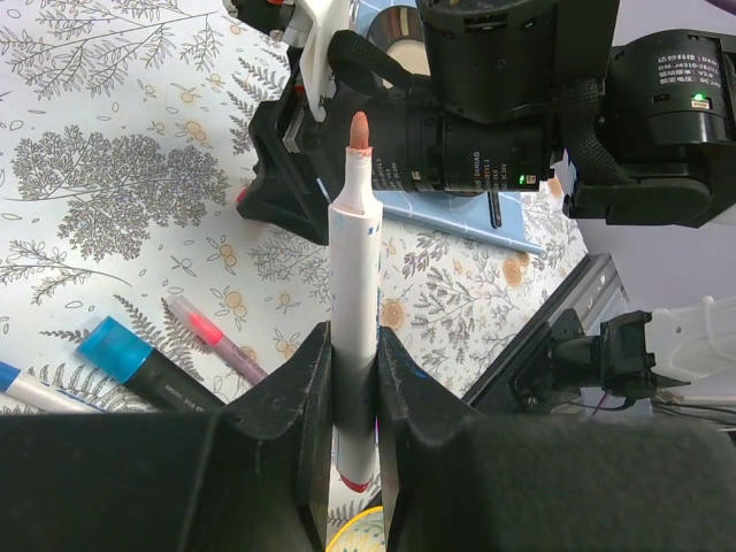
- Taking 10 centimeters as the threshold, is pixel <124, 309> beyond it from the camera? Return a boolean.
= True
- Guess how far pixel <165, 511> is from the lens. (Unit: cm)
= 3.0
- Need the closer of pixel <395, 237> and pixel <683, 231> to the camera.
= pixel <395, 237>
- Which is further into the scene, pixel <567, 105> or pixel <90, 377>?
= pixel <90, 377>
